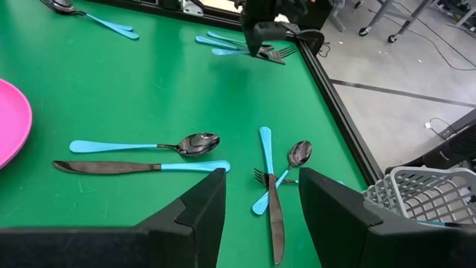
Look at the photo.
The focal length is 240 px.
Is the small spoon at (198, 144) situated farther than 50 cm from the tips of the gripper's fingers, straight-line?

no

Taking the pink plate at (15, 109) as the fixed target, in which direction, right or left, must the small spoon at (198, 144) travel within the frame?

left

Seen from the wrist camera, is moving the dark blade at (101, 167) toward the blue handle at (202, 167) a move to the right or to the left?

right

If the robot picked up the pink plate at (15, 109), which way would it have to carry it in the image to reach the blue handle at (202, 167), down or up?

down

Would the gripper's fingertips pass the dark blade at (101, 167) on a forward move of 8.9 cm?

no

If the robot picked up the dark blade at (101, 167), which way would it have to carry it in the image to reach the pink plate at (15, 109), down or up?

up

